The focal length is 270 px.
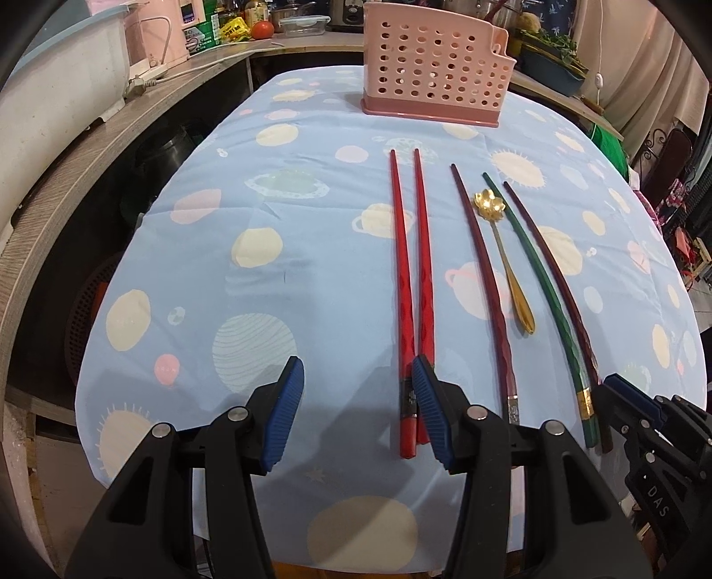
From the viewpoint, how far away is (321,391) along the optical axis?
12.7cm

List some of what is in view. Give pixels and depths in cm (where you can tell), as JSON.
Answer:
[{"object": "pink perforated holder", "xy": [429, 67], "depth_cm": 22.1}, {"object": "gold flower spoon", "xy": [503, 254], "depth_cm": 17.4}, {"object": "maroon chopstick", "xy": [487, 285], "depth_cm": 15.9}, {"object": "pink appliance", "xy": [155, 31]}, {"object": "dark red chopstick", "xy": [560, 285], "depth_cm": 16.0}, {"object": "wooden counter", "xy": [89, 147]}]

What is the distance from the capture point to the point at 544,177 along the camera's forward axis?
0.756 feet

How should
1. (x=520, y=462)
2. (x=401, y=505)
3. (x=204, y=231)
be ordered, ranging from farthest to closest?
(x=204, y=231) > (x=401, y=505) > (x=520, y=462)

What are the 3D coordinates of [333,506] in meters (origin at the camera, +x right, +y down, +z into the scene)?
(-0.011, 0.101, 0.098)

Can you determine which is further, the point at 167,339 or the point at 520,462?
the point at 167,339

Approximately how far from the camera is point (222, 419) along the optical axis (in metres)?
0.071

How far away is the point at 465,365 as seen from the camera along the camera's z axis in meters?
0.135

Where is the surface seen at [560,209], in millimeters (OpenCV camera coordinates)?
(201, -78, 206)

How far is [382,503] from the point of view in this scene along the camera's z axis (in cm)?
9.8

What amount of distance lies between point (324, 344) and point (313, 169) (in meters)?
0.150

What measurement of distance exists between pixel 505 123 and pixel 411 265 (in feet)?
1.030

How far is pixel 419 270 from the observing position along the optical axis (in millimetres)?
165

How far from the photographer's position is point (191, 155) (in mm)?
237

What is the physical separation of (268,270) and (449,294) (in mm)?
111

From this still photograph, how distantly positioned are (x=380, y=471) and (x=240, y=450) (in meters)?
0.074

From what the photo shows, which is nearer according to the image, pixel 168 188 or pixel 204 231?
pixel 204 231

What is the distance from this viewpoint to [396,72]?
0.232 metres
